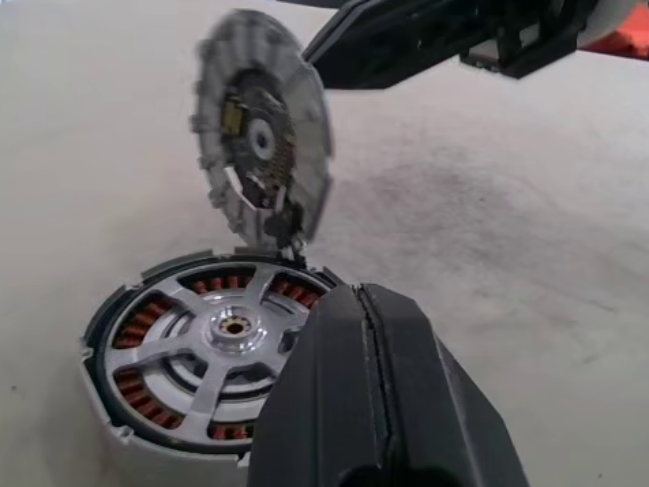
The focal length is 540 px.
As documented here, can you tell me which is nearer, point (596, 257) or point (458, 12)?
point (458, 12)

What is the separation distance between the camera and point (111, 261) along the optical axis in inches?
9.51

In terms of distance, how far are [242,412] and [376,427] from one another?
8.7 centimetres

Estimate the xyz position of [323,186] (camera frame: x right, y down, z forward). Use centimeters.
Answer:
(0.0, -1.7, 16.1)

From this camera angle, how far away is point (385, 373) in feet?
0.226

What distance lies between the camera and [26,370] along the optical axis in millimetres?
188

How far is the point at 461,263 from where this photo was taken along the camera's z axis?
0.820ft

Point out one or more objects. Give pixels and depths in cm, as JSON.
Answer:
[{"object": "spoked rotor", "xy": [220, 336], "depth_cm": 15.9}, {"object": "motor housing", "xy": [199, 378], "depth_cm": 15.1}, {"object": "lid", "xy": [262, 134], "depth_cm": 17.4}]

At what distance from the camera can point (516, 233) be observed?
275 mm

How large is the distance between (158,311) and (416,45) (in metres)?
0.121

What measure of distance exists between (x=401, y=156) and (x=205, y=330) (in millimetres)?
215

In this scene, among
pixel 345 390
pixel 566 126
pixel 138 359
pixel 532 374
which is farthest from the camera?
pixel 566 126

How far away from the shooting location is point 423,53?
0.600 ft

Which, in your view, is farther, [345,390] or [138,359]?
[138,359]

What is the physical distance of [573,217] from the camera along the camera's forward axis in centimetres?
29.3

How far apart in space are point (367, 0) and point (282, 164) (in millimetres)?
61

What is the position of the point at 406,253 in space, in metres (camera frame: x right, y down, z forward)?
(0.038, 0.005, 0.255)

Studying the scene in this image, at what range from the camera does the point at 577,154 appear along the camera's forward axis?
364mm
